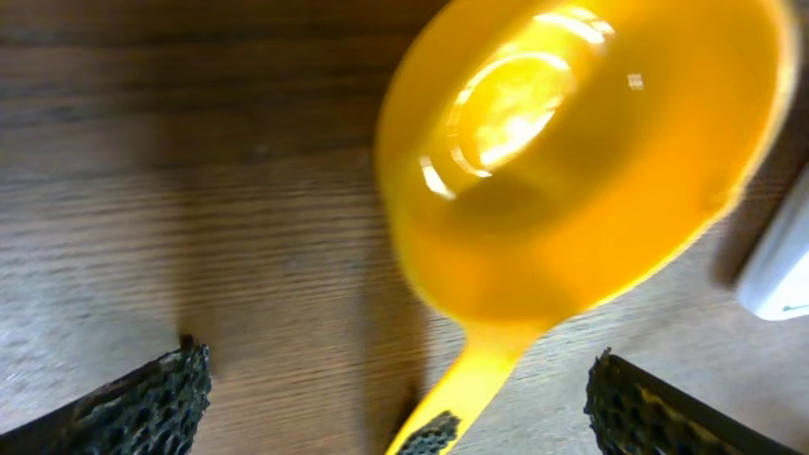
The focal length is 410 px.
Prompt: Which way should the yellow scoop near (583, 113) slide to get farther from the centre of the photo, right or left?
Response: Right

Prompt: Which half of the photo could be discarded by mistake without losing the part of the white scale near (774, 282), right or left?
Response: Left

